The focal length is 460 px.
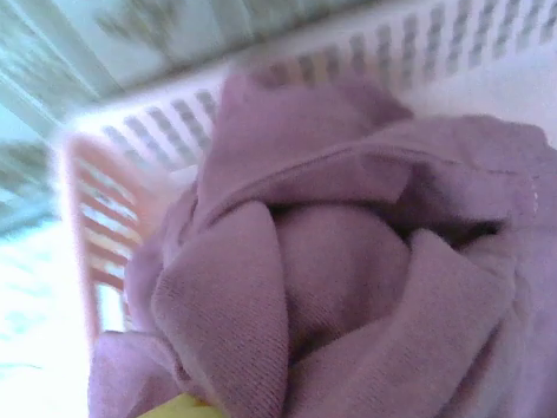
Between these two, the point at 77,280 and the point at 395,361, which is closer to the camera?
the point at 395,361

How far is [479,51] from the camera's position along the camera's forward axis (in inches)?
11.31

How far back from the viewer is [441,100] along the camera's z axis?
11.90 inches

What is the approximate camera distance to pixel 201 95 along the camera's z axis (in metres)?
0.26

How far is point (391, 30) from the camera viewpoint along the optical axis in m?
0.25

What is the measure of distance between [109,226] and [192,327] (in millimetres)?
206

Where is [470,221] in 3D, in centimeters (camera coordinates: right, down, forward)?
(4.5, 0.3, 11.1)

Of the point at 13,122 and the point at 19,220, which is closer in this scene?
the point at 13,122

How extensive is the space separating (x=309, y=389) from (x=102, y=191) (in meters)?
0.23

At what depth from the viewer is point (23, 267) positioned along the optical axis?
322 mm

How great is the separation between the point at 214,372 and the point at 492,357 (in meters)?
0.05

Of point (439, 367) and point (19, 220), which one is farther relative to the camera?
point (19, 220)

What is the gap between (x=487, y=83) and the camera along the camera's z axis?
0.990ft

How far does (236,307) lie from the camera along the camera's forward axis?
3.00 inches

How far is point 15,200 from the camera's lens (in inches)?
14.10

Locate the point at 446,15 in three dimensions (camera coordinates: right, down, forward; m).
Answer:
(0.090, -0.104, 0.256)

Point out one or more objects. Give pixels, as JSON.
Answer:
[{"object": "maroon t-shirt", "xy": [368, 296]}]

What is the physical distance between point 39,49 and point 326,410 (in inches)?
10.14
